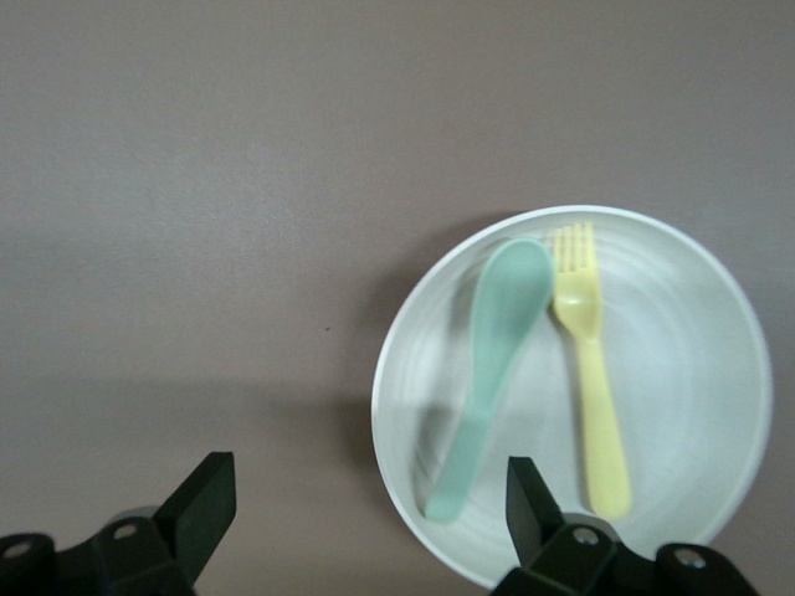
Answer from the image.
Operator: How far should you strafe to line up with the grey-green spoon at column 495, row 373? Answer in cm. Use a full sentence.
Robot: Laterally, the grey-green spoon at column 495, row 373 lies away from the gripper tips by 5.7 cm to the right.
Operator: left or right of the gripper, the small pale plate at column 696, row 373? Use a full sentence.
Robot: To center on the small pale plate at column 696, row 373, the arm must translate right.
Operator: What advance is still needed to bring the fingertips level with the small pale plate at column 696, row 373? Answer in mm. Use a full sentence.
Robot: The axial distance from the jaws to the small pale plate at column 696, row 373 is 98 mm.
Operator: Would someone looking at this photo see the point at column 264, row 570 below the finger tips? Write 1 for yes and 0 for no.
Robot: 1.
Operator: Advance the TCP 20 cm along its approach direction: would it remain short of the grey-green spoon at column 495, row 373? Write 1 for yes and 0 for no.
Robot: 0
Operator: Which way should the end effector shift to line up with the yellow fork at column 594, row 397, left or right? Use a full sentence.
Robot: To center on the yellow fork at column 594, row 397, the arm must translate right.
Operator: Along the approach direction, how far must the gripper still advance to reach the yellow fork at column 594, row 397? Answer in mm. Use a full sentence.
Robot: Along the gripper's pointing direction, the yellow fork at column 594, row 397 lies ahead of the fingertips by 91 mm.
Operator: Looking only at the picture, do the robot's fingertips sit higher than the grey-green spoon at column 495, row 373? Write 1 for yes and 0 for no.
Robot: 0.
